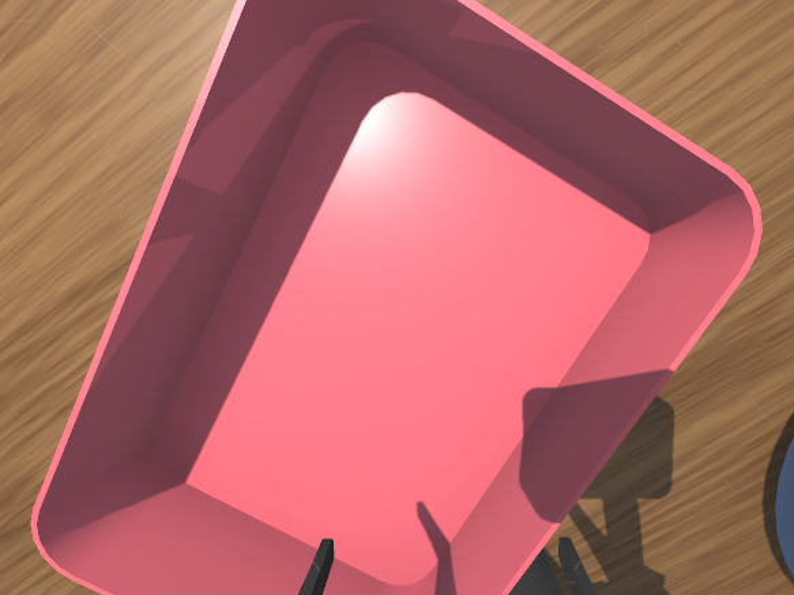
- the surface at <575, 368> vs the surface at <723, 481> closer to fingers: The surface at <575, 368>
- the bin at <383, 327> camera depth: 210 millimeters
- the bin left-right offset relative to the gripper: 32 millimeters to the left
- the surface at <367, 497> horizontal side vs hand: Left
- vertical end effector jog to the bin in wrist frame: 56 millimeters up
